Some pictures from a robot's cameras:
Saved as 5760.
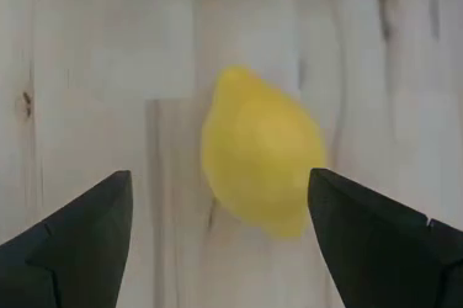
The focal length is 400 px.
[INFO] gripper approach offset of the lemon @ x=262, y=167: 2.0 centimetres
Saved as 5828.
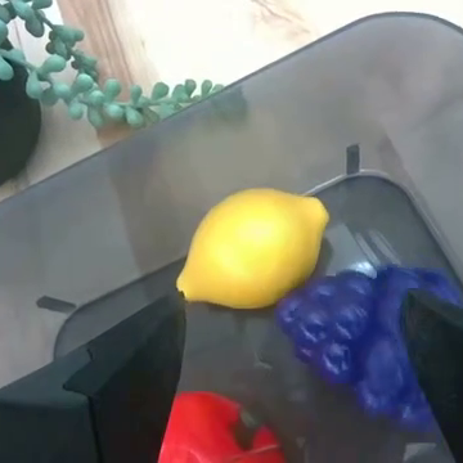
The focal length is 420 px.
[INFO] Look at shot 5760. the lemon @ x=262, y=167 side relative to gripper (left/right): Right
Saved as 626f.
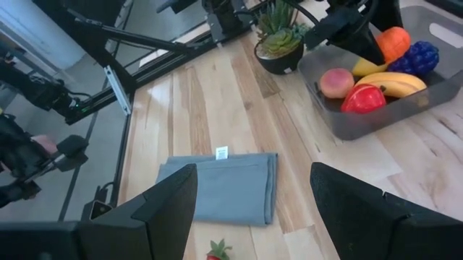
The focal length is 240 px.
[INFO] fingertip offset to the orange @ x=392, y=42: Right 19.9 centimetres / up 5.8 centimetres / forward 23.2 centimetres
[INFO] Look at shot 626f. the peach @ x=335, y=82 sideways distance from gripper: Right 15.4 centimetres
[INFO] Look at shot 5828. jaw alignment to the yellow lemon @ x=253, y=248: Left 1.1 centimetres / up 0.1 centimetres
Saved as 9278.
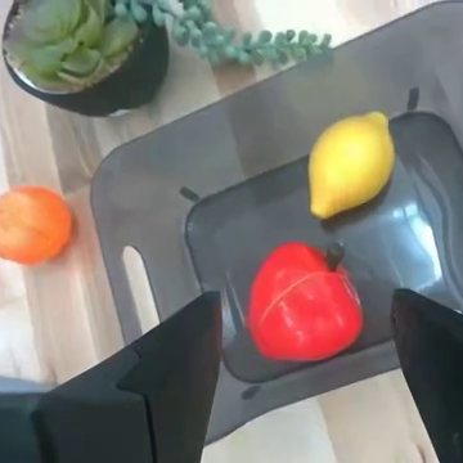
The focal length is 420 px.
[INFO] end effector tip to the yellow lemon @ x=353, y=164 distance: 12.1 centimetres
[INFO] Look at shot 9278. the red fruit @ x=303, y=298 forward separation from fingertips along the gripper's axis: 7.5 centimetres
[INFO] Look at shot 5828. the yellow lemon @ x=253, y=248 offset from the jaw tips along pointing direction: 3.5 centimetres
